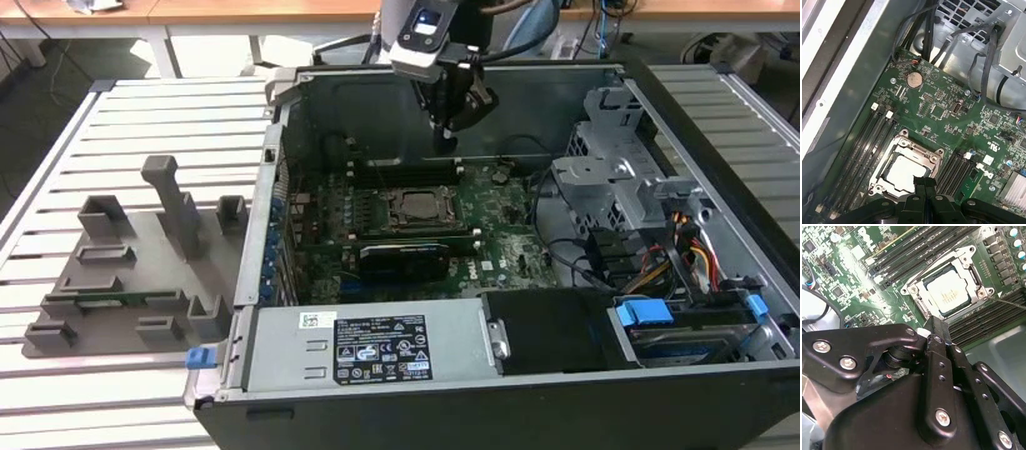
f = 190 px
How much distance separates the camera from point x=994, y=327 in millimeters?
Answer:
250 mm.
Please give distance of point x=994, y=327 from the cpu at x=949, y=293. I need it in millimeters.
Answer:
82 mm.
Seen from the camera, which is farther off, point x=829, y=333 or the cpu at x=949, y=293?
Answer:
The cpu at x=949, y=293.
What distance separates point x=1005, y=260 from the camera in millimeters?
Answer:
212 mm.
